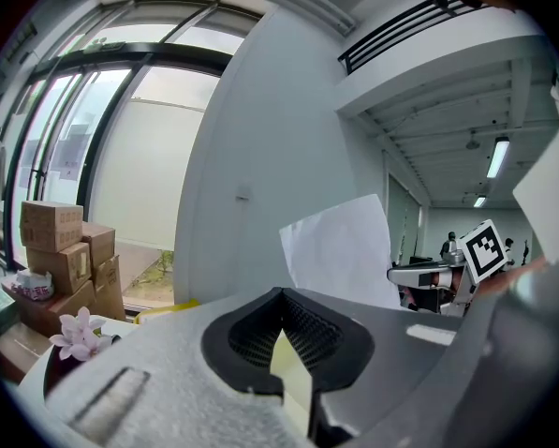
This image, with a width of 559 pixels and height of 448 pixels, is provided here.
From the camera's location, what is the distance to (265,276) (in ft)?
3.22

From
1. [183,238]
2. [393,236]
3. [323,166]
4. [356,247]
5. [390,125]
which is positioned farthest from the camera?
[393,236]

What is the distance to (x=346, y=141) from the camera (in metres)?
1.33

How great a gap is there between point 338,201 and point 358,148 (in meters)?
0.79

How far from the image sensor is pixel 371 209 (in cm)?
20.4

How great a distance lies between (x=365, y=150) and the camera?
4.961ft

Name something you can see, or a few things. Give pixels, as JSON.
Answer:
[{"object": "folder", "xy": [294, 381]}]

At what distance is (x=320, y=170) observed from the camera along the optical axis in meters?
1.16

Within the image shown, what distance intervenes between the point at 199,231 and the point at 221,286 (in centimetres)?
38.2

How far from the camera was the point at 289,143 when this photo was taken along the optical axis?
1009 millimetres

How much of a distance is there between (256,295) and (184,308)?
482 mm

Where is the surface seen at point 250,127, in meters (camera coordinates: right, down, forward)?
(-0.203, -0.673, 0.862)

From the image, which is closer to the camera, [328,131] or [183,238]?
[183,238]

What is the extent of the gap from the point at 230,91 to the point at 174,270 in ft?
4.19

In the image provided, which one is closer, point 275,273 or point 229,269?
point 229,269

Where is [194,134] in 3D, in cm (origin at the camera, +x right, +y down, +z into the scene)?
(-71.6, -74.9, 95.5)

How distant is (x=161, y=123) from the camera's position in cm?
81.4

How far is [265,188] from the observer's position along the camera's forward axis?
0.94 m
